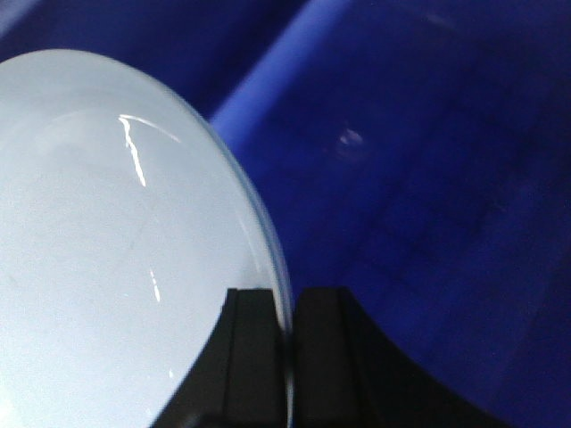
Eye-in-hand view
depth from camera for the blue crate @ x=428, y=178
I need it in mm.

347

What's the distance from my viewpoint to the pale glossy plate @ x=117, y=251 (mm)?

153

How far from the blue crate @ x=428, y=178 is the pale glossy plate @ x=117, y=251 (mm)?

261

